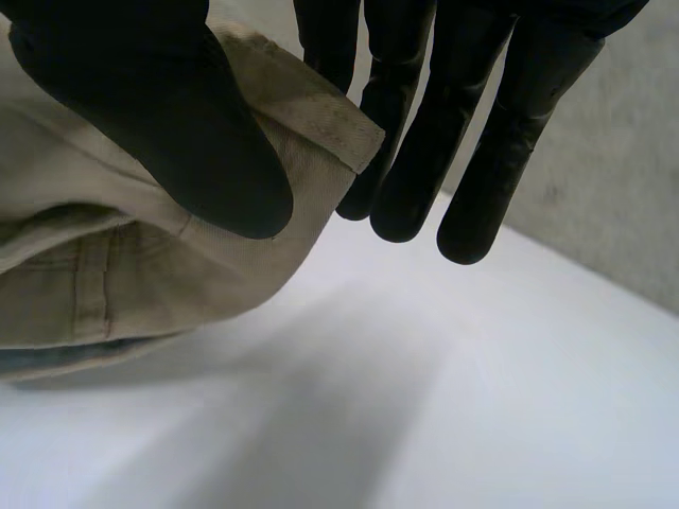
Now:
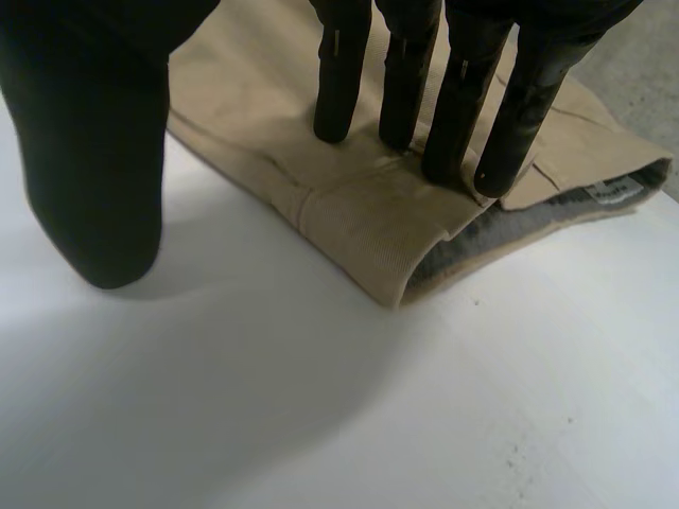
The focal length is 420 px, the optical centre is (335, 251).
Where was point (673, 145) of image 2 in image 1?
[523, 197]
